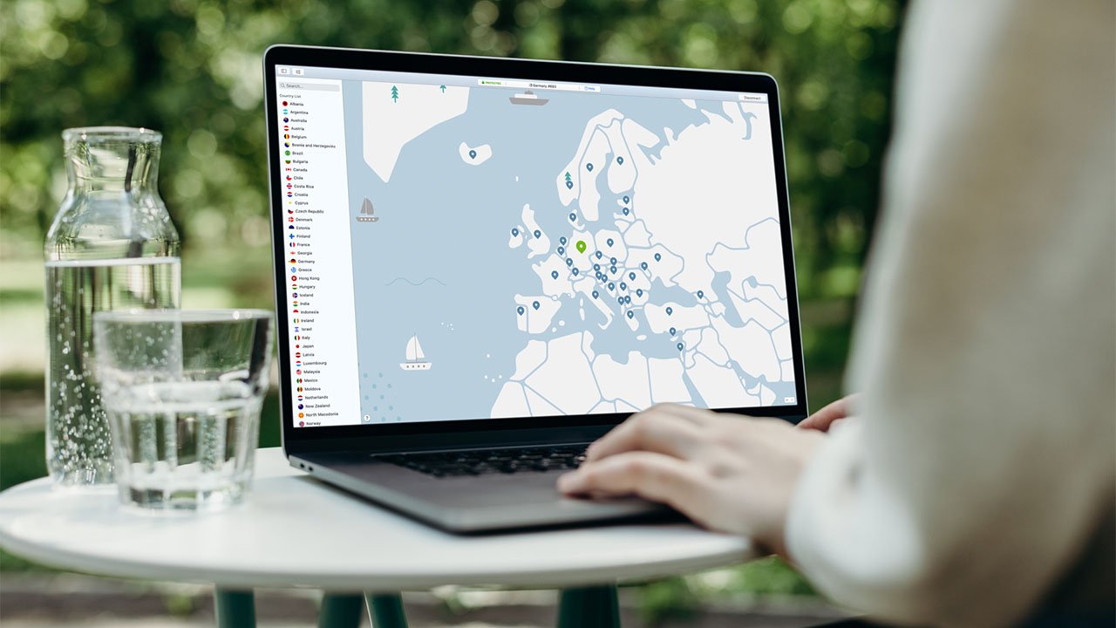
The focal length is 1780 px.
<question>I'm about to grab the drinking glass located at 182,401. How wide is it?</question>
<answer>Approx. 3.5 inches</answer>
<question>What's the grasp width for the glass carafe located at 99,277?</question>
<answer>Approx. 3.4 inches</answer>
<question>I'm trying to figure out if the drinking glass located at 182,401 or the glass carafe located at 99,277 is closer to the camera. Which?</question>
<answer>The drinking glass</answer>
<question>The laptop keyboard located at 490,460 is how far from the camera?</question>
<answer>Approx. 41.8 inches</answer>
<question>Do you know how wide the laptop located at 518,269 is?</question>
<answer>Approx. 13.4 inches</answer>
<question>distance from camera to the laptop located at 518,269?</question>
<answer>Approx. 46.3 inches</answer>
